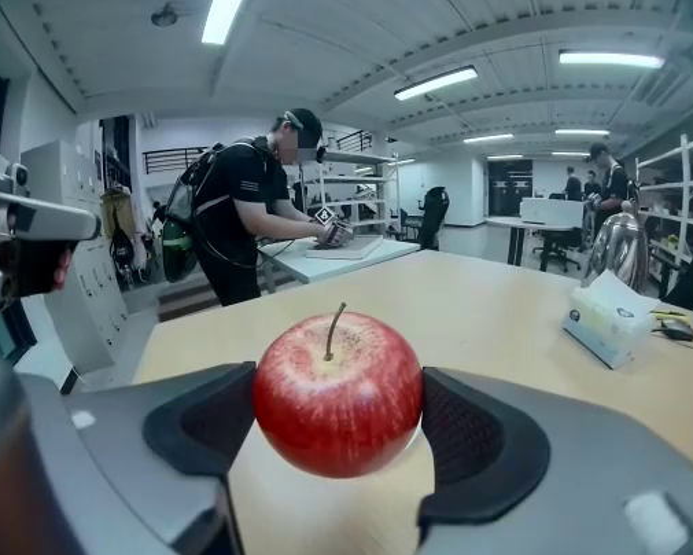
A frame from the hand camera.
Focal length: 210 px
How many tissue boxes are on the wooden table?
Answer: Just one
How far away from the viewer does the spot at pixel (378, 190) sit? Roughly is fine. Tell me briefly.
Answer: Its depth is about 4.3 m.
Need depth of the spot at pixel (461, 105) from the camera. Roughly is fine. Tell me briefly.
Answer: Estimated at 2.9 m.
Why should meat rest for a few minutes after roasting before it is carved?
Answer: Resting helps the meat keep more of its juices when it is cut.
The spot at pixel (432, 105) or the apple @ (339, 393), which one's closer? Tell me briefly.
Answer: Looks like the apple @ (339, 393).
Report the depth value at the spot at pixel (508, 114). Roughly is fine. Tell me briefly.
Answer: Approximately 2.9 m.
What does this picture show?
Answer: A gripper holds a piece of fruit over a wooden table in a workshop-like room, while a person in dark clothes works at another table and others stand in the background.
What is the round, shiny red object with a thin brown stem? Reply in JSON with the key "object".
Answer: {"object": "apple"}
